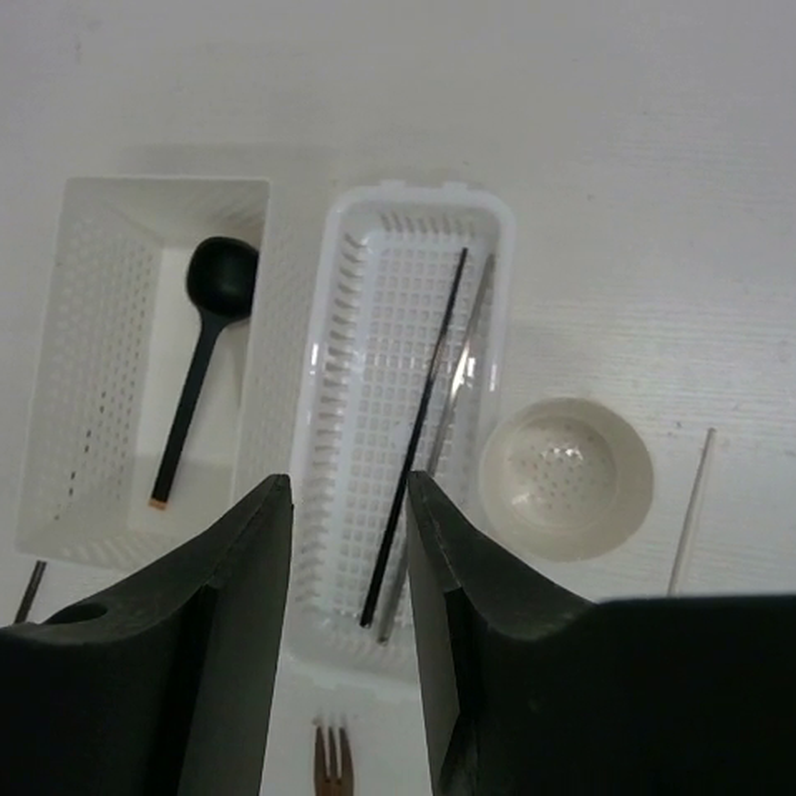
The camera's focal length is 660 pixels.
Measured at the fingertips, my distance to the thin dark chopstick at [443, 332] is 248 mm.
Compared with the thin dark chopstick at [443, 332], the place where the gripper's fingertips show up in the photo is lower.
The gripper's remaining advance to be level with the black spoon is 216 mm.
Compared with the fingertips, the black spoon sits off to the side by 78 mm left.
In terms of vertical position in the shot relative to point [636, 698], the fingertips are further up.
